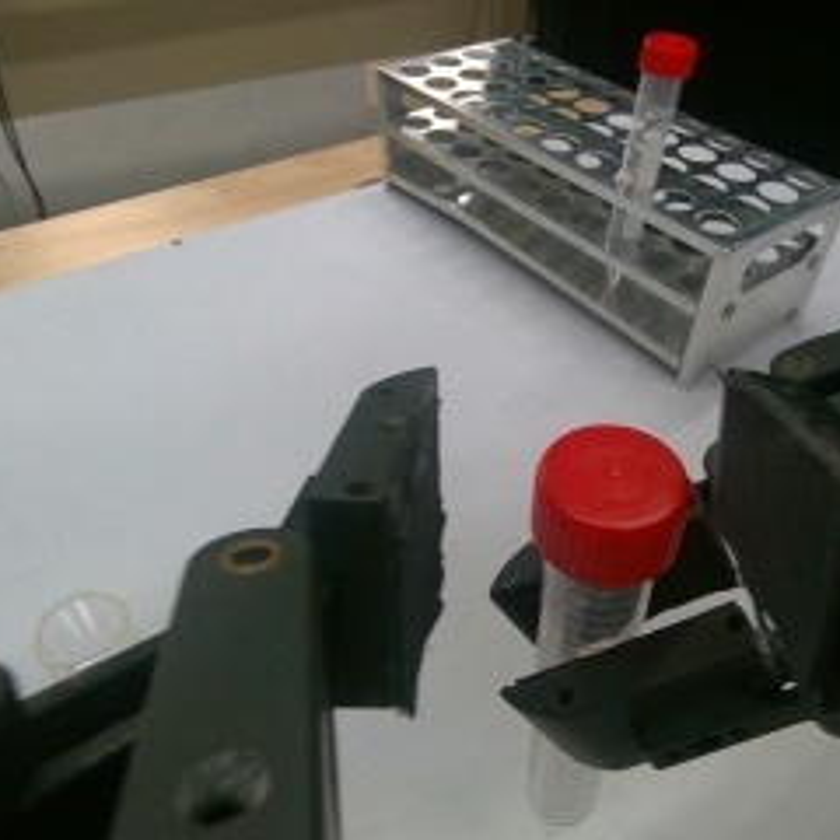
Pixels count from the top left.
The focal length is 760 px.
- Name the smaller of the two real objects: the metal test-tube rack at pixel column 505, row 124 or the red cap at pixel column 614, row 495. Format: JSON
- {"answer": "red cap"}
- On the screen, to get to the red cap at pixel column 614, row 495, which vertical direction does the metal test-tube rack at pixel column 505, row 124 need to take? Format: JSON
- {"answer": "down"}
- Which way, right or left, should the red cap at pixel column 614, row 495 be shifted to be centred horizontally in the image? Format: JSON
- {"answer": "left"}
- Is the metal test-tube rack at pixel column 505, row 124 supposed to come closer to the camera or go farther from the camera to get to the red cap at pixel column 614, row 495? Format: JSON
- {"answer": "closer"}
